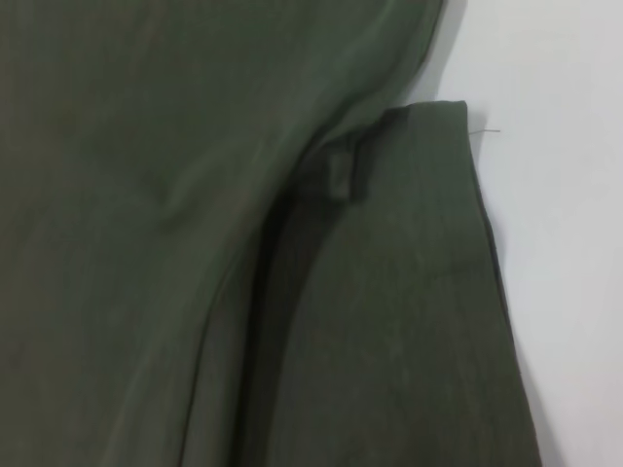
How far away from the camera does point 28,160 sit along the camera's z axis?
0.251 meters

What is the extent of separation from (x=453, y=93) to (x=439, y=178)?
1.50 inches

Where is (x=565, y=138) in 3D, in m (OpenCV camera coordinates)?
(0.095, -0.037, 0.229)

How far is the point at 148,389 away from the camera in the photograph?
207 mm

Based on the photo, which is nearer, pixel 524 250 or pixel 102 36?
pixel 524 250

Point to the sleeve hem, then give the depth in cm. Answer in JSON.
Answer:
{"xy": [471, 253], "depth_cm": 21.9}

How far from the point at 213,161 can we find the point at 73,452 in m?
0.120

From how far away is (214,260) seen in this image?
215mm

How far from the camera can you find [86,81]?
25.9cm

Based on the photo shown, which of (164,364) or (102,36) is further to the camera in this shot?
(102,36)

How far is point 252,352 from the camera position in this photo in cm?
21.8

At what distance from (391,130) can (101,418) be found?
15.5cm

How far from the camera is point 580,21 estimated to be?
0.801ft

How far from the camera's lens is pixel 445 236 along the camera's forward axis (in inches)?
8.71

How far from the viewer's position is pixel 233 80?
0.829 feet

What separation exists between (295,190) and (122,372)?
0.309ft

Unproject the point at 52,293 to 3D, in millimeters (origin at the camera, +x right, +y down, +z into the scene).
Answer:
(-103, 23, 230)
